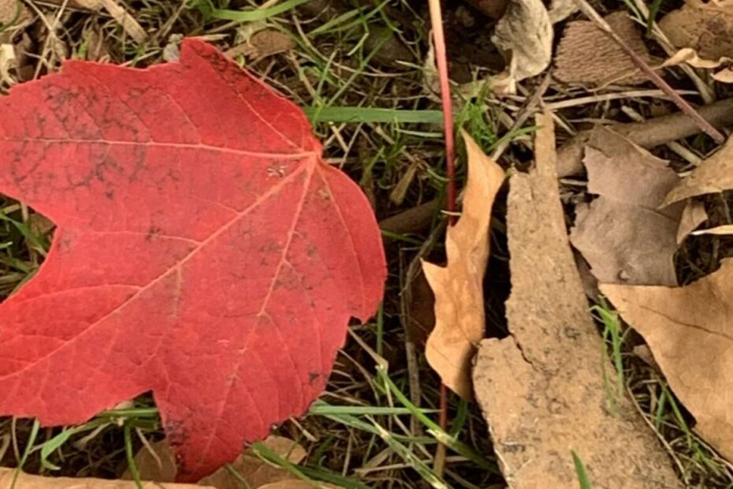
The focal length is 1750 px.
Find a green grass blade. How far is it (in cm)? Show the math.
Position in the image: (372, 116)
Edges: (303, 110), (441, 117)
Span in pixels = sqrt((441 - 303)**2 + (117 - 110)**2) = 138 px
Real span ~ 2.7 cm
Distance from the camera = focal length * real span / span in pixels = 1750 * 2.7 / 138 = 34.2 cm
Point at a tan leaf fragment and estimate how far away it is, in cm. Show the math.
Position in the image: (463, 277)
Edges: (448, 386), (477, 144)
Span in pixels = sqrt((477 - 448)**2 + (386 - 144)**2) = 244 px
Real span ~ 4.6 cm
Distance from the camera = focal length * real span / span in pixels = 1750 * 4.6 / 244 = 33.0 cm
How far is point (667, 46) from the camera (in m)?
0.35
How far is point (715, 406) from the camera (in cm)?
33.5
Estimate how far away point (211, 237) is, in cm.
32.0
